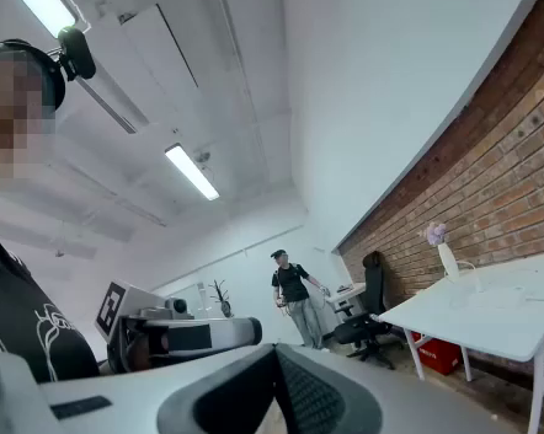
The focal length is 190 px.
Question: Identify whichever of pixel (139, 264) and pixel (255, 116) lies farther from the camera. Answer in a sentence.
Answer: It would be pixel (139, 264).

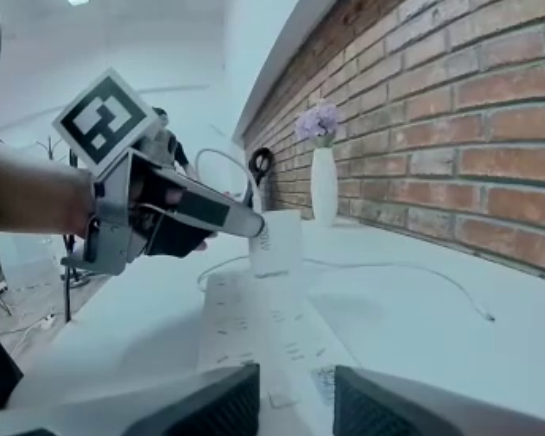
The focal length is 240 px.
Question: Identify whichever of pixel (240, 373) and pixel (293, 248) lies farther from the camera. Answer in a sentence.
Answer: It would be pixel (293, 248).

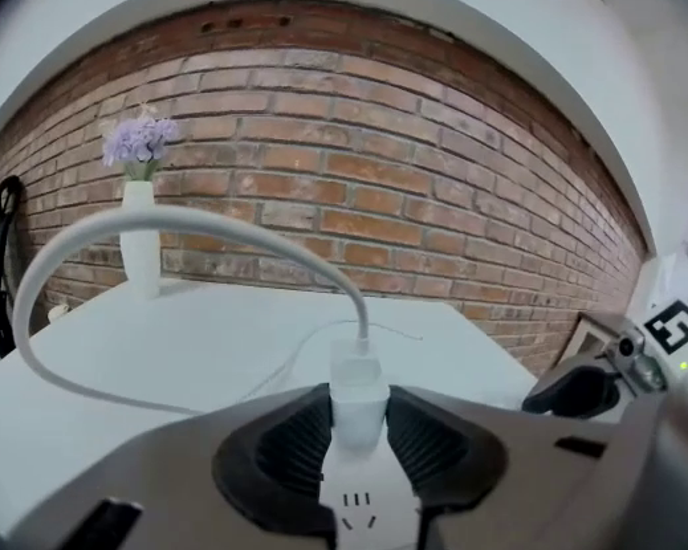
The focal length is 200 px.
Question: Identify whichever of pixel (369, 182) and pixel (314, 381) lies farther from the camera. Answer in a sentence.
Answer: It would be pixel (369, 182).

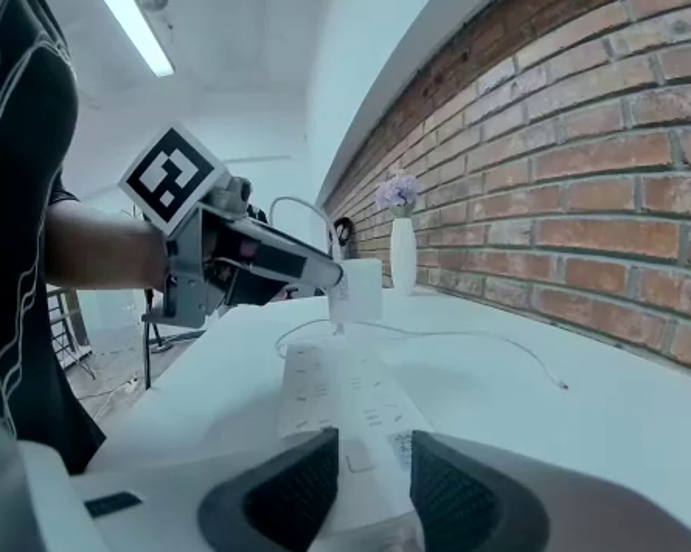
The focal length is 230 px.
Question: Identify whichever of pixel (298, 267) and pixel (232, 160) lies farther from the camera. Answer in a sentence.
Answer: It would be pixel (232, 160).

